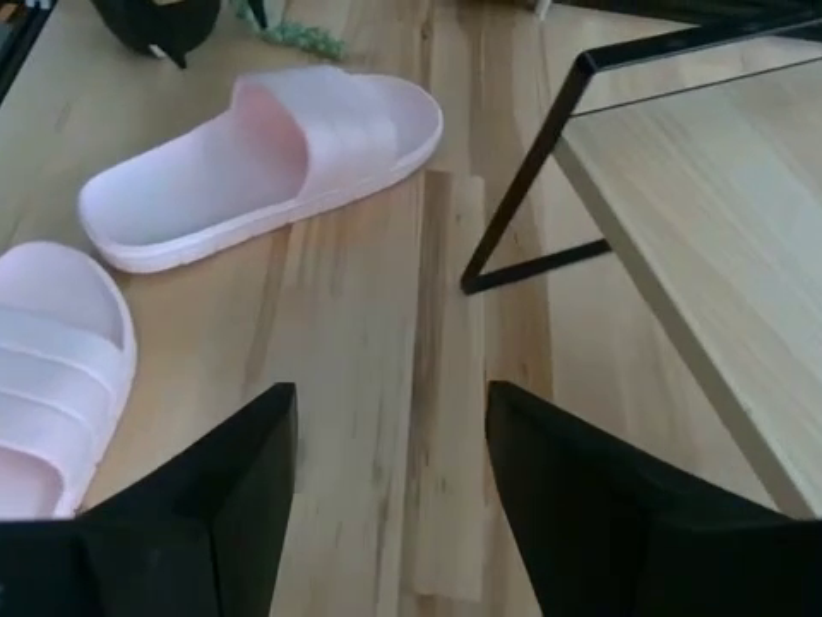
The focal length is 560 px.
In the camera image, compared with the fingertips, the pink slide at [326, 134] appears higher.
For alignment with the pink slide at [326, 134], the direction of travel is left.
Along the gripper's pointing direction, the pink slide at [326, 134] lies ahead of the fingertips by 26 centimetres.
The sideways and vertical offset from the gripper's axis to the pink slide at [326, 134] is 2 centimetres to the left and 4 centimetres up.
